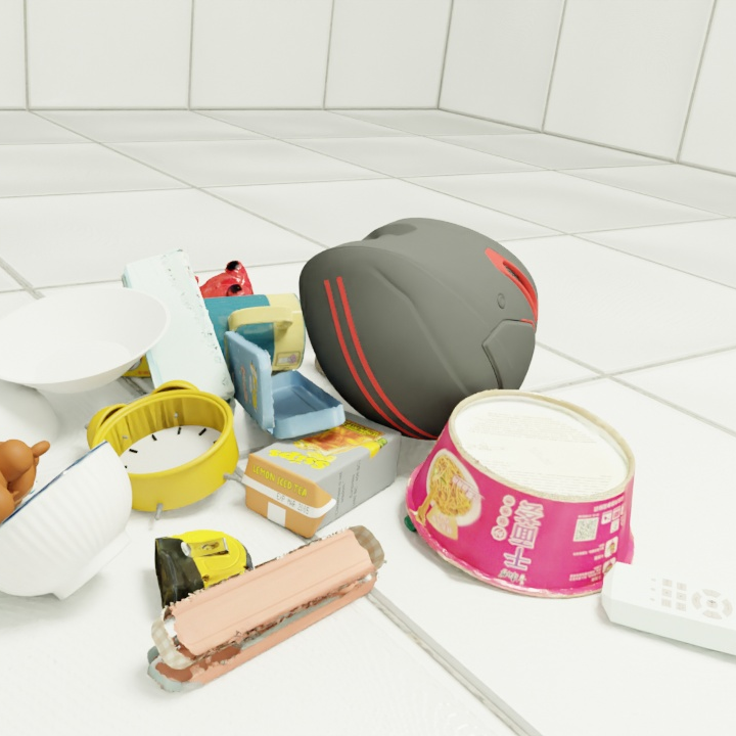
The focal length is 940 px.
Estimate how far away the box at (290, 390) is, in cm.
83.0
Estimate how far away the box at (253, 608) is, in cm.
60.1
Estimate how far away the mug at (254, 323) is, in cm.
96.7
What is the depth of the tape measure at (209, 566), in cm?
62.7
